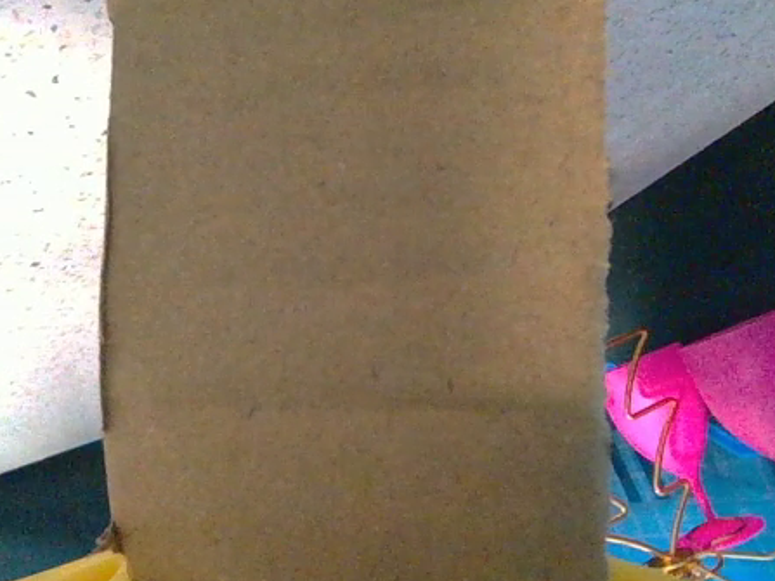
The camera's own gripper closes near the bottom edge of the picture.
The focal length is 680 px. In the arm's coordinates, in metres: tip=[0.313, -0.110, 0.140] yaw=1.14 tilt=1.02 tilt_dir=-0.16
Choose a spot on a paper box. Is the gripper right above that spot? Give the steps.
Paper box: at (351, 264)
Spot straight below the gripper: above the picture
Error right in the picture: about 0.013 m
Error up in the picture: about 0.034 m, ignoring height (the point only appears below the landing spot because of the viewpoint)
Picture right, in the arm's axes = (cos(yaw), sin(yaw)) = (cos(1.14), sin(1.14)) = (0.418, 0.909)
Picture up, in the arm's axes = (-sin(yaw), cos(yaw)) = (-0.909, 0.418)
Move = error right * picture right + error up * picture up = 0.013 * (0.418, 0.909) + 0.034 * (-0.909, 0.418) = (-0.025, 0.026) m
Goal = tip + move = (0.313, -0.110) + (-0.025, 0.026) = (0.288, -0.084) m
Distance to move = sqrt((-0.025)^2 + 0.026^2) = 0.036 m
Lined up (within 0.02 m)? 0.036 >= 0.02, so no
